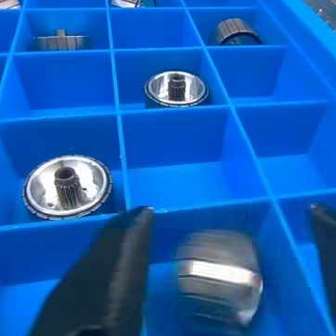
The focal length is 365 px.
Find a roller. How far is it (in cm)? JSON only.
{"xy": [216, 282], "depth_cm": 11.6}
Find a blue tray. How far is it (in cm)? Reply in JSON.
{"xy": [285, 148], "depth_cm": 18.8}
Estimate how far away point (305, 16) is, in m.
0.201
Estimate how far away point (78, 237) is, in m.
0.122
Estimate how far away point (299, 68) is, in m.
0.196
